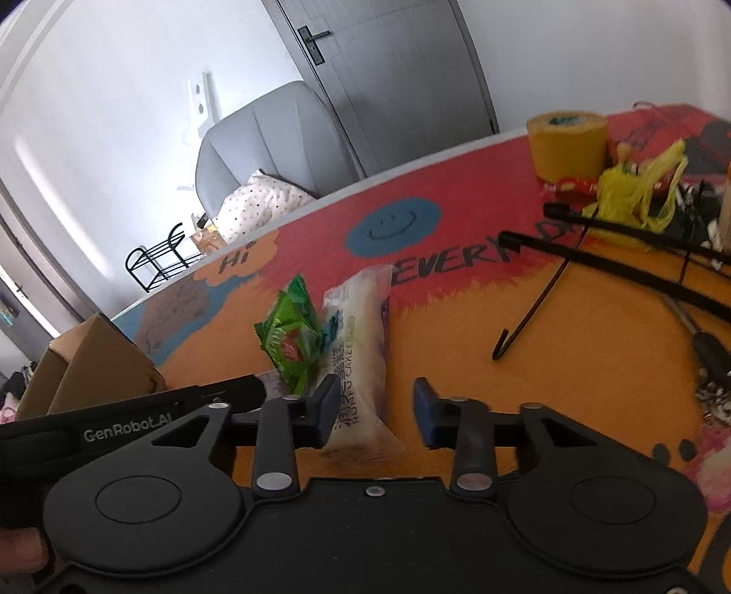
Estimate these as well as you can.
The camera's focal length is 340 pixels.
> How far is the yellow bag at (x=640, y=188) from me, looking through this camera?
approximately 6.7 in
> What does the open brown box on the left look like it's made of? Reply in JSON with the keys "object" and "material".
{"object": "brown box", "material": "cardboard"}
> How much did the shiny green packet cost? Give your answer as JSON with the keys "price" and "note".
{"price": null, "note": "The photo can't show what the green packet cost."}
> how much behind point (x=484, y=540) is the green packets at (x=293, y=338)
approximately 6.0 in
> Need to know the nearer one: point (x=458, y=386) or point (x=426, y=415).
point (x=426, y=415)
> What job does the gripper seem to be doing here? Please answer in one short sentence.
It seems to be reaching toward the packets on the painted table, probably to pick one up.
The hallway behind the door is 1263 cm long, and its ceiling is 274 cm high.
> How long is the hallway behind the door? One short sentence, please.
The hallway behind the door is 1263 cm long.
